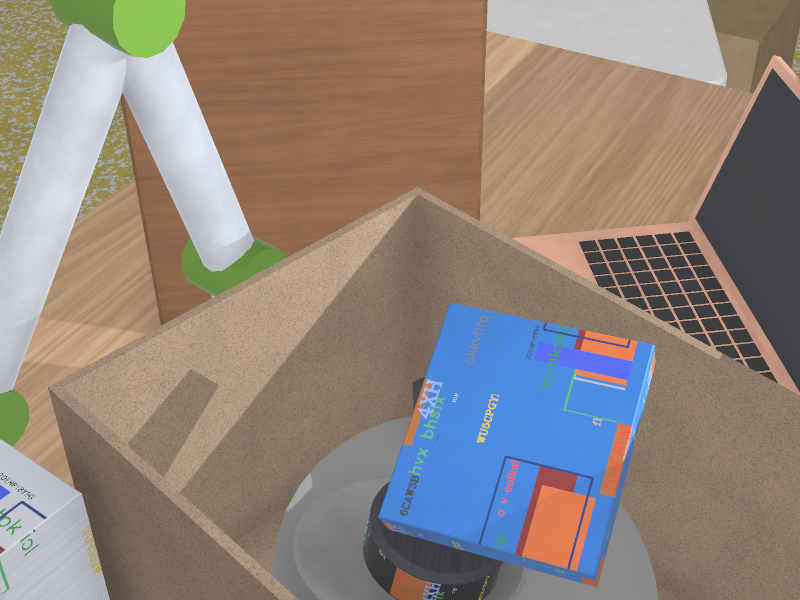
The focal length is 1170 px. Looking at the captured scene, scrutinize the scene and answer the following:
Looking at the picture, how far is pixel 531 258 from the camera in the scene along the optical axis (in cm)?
77.2

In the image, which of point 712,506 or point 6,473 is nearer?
point 6,473

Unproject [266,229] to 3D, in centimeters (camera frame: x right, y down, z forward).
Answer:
(-11.3, -6.0, 99.3)

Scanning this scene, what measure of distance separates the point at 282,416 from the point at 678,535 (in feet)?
0.935

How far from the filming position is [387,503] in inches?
25.93

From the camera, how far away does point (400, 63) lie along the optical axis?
35.70 inches

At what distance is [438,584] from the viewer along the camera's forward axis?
66.3cm

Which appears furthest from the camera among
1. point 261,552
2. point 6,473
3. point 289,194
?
point 289,194

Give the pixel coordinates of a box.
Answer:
(521, 442)

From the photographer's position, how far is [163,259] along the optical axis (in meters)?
1.004

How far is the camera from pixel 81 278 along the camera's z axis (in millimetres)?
1125

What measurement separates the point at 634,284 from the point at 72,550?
0.595m

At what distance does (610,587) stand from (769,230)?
0.421 metres

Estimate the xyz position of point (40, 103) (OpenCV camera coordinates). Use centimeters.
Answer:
(-89.1, -48.7, 291.2)

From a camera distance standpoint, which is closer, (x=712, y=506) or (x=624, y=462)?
(x=624, y=462)

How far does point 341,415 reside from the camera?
888 mm

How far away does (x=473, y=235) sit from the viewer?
0.807m

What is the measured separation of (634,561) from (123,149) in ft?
7.194
